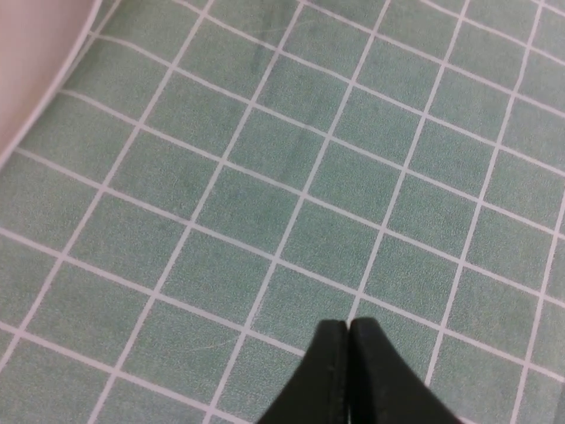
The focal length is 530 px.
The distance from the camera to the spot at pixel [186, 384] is 26.0 centimetres.
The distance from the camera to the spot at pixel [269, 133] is 30.8 centimetres.
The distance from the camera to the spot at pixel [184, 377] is 26.1 centimetres.
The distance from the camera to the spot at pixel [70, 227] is 28.1 centimetres.
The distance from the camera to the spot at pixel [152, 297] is 27.3 centimetres.
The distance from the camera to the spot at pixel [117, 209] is 28.6 centimetres.
